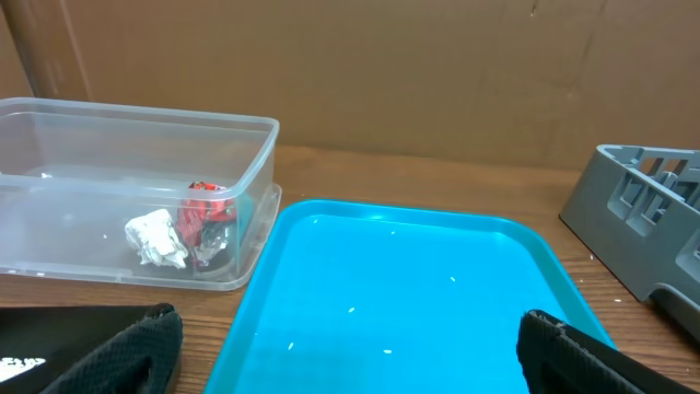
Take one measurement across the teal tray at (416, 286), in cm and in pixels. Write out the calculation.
Real span ≈ 30.5 cm
Edges: (244, 297), (583, 297)
Span in the image = 583 - 244 = 339 px
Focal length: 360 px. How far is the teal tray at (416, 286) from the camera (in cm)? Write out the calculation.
Depth = focal length · real span / span in the image = 360 · 30.5 / 339 = 32.4 cm
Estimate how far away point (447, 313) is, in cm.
31.3
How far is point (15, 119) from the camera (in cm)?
39.2
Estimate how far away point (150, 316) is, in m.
0.083
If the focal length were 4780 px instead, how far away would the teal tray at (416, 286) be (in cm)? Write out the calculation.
Depth = focal length · real span / span in the image = 4780 · 30.5 / 339 = 430.1 cm
